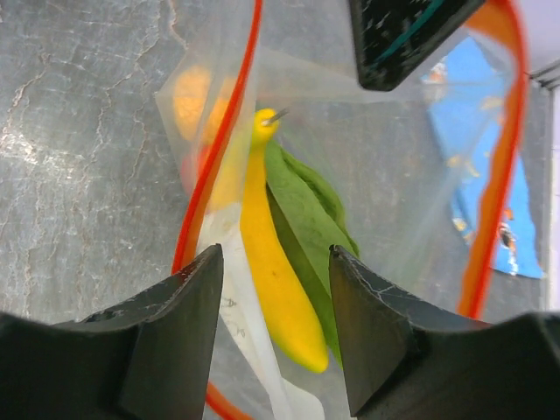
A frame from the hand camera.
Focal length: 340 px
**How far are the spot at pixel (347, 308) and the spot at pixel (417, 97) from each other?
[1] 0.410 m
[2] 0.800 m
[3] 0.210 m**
[1] 0.410 m

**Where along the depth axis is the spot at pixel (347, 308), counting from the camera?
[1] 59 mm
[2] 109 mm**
[2] 109 mm

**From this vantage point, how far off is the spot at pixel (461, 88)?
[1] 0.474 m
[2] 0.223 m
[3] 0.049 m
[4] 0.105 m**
[1] 0.474 m

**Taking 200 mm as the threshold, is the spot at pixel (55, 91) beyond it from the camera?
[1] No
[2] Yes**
[2] Yes

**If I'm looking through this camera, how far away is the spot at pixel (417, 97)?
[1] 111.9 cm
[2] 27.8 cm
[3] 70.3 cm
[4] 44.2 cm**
[4] 44.2 cm

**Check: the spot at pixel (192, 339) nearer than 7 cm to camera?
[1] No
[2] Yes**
[1] No

